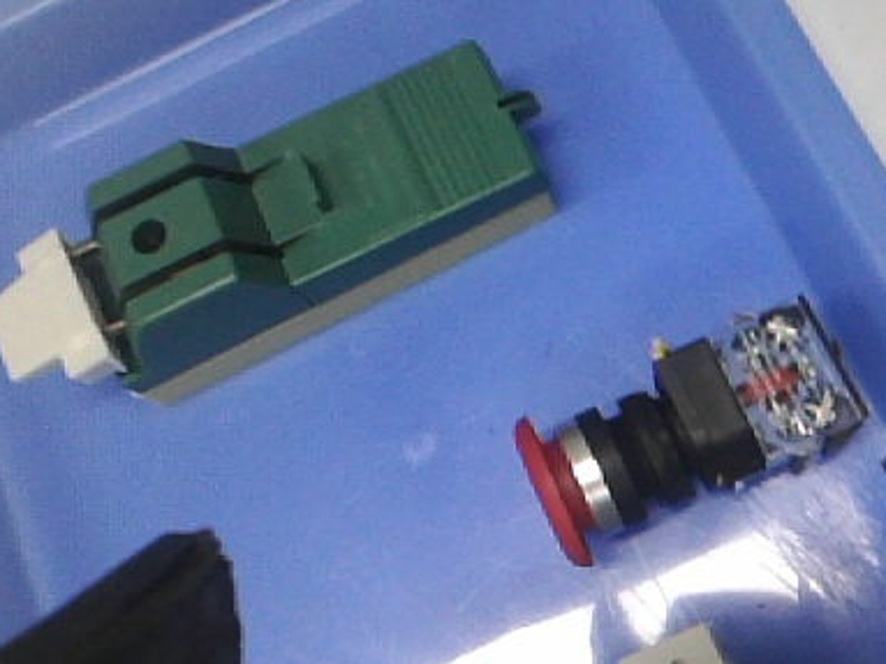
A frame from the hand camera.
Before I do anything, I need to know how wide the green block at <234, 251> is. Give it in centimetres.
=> 5.0 cm
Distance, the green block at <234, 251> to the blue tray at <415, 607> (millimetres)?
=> 98 mm
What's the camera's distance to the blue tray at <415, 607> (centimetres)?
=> 28.5 cm
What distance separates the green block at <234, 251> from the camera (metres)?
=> 0.268 m
